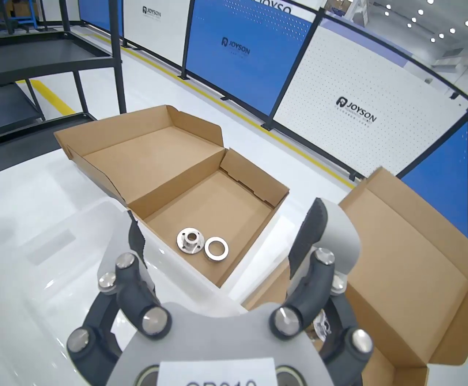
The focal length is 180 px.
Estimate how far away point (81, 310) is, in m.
0.247
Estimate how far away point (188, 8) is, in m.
1.239
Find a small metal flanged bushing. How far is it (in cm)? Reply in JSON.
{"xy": [191, 241], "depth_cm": 34.4}
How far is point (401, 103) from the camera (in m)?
1.128
